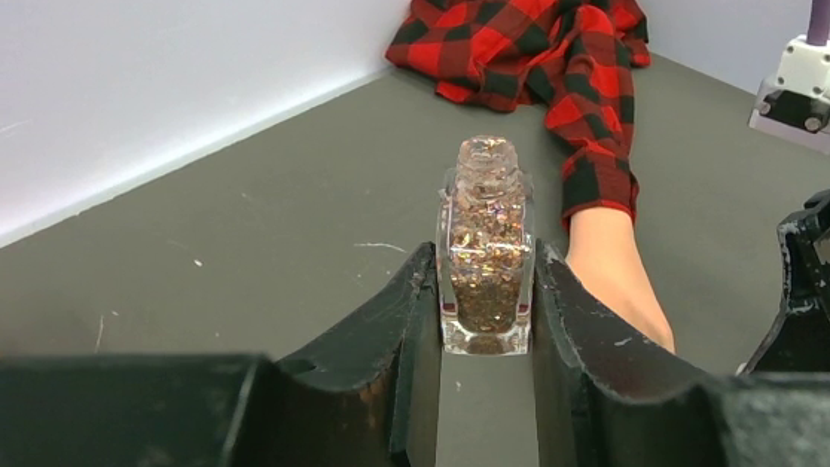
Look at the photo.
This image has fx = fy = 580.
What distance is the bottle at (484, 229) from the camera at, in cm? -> Depth: 11.6 cm.
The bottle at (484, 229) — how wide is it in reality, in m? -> About 0.019 m, judging by the image.
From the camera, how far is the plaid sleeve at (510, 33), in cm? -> Looks like 59.5 cm.
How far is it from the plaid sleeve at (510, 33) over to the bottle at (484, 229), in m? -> Approximately 0.507 m.
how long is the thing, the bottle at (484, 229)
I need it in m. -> Looks like 0.047 m.
